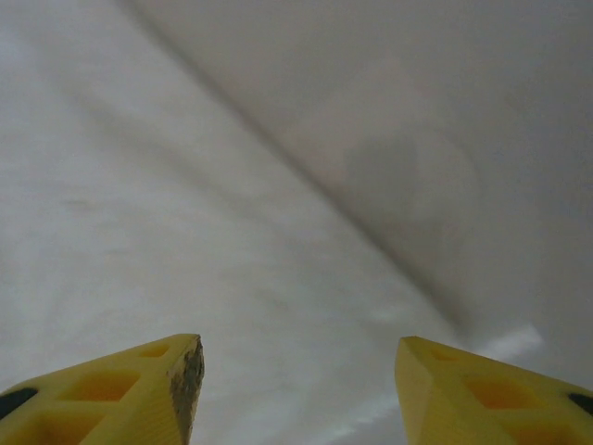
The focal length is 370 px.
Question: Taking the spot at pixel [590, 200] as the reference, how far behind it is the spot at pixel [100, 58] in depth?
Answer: 1.4 inches

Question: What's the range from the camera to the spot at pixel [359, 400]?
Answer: 6.4 inches

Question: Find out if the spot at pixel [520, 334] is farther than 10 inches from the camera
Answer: no

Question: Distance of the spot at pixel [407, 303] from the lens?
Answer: 6.0 inches

